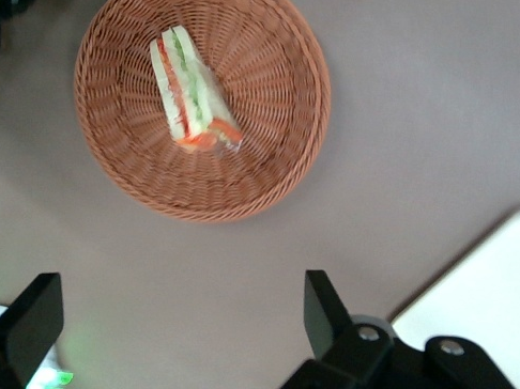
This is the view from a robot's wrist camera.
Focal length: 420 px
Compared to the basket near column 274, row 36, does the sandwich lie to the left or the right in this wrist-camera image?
left
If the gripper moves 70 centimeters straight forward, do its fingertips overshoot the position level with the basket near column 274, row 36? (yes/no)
Yes
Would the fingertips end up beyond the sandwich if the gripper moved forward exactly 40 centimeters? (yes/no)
Yes
